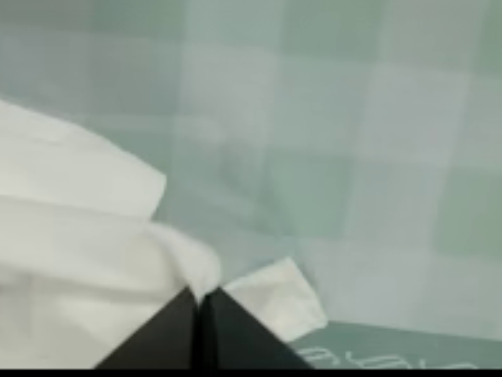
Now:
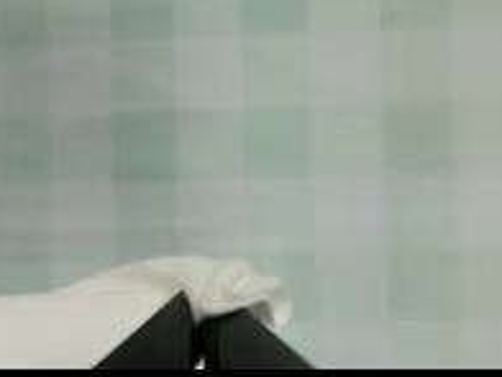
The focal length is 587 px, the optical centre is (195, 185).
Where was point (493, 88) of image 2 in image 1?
out of view
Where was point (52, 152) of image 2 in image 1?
out of view
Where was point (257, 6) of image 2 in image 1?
out of view
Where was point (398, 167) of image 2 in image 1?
out of view
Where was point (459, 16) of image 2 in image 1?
out of view
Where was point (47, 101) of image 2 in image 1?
out of view
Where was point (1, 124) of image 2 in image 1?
out of view
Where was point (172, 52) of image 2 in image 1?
out of view
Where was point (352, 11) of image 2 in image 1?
out of view
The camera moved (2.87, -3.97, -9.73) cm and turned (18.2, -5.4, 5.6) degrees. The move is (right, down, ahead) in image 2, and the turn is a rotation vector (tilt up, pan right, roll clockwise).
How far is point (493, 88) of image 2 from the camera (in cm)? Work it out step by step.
Match in image 1: out of view, so can't triangulate
Depth ~ 34.2 cm
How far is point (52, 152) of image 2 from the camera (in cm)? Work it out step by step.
Match in image 1: out of view, so can't triangulate
Depth ~ 36.6 cm
